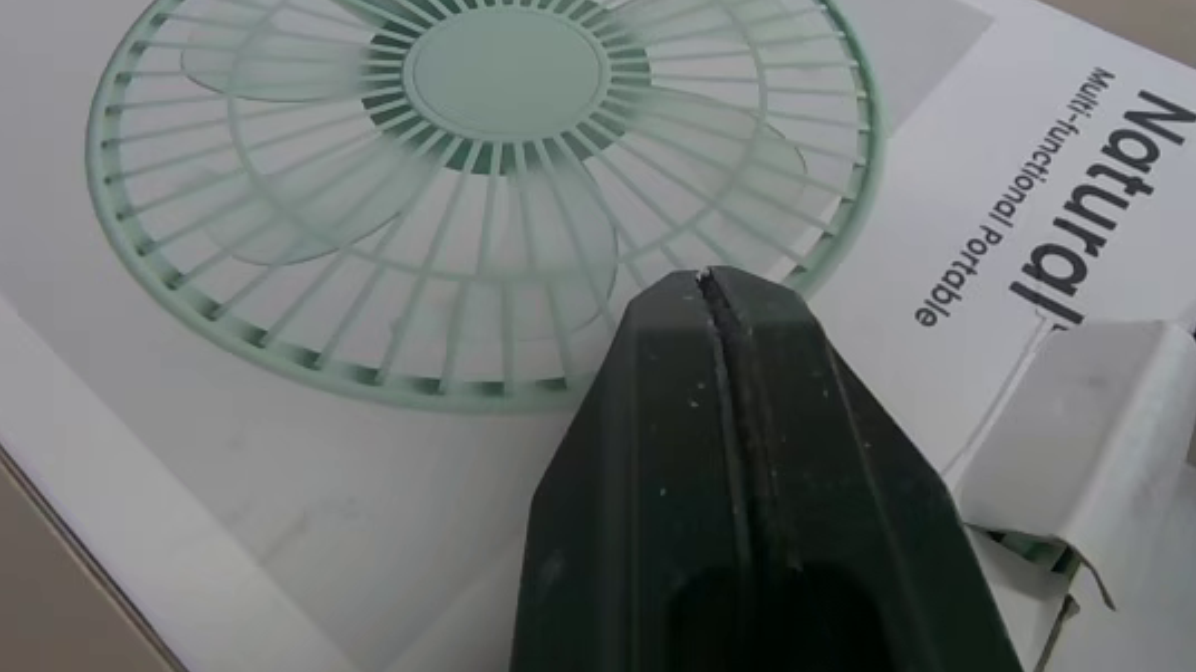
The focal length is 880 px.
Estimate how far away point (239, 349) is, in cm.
10.0
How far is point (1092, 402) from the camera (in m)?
0.093
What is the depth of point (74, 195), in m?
0.111
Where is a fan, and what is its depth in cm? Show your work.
Pixel: (420, 128)
Edge pixels: (90, 144), (878, 144)
Apparent size = 878 - 90 = 788 px
True size ≈ 10.9 cm
Distance from the camera = focal length × true size / apparent size = 880 × 10.9 / 788 = 12.2 cm
